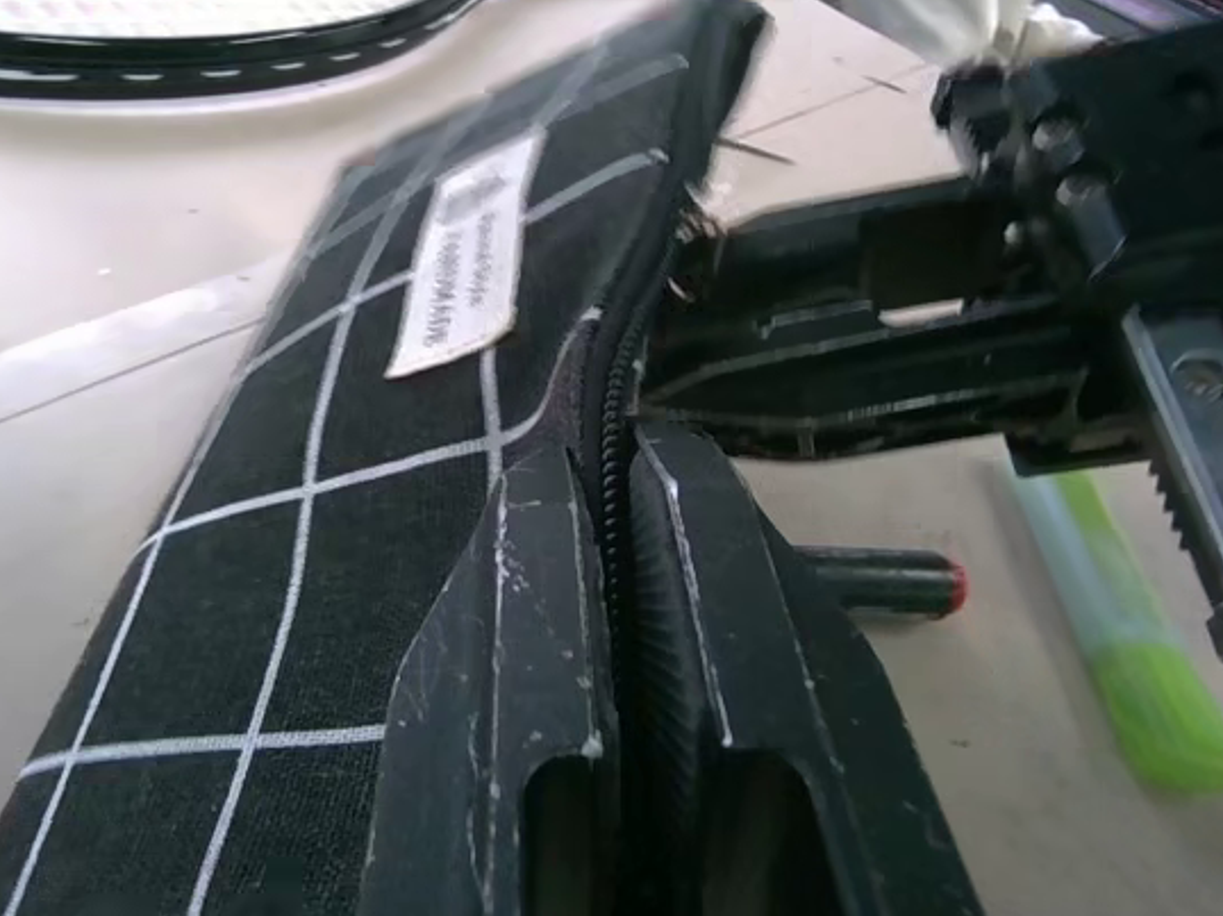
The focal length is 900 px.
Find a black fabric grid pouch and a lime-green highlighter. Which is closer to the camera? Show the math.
Black fabric grid pouch: at (264, 783), depth ≈ 10.8 cm
Lime-green highlighter: at (1174, 737), depth ≈ 20.6 cm
Comparison: 10.8 < 20.6
Closer: black fabric grid pouch
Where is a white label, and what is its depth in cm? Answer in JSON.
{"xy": [467, 255], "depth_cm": 15.1}
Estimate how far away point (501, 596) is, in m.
0.065
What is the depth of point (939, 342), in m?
0.139
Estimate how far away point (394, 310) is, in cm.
15.7
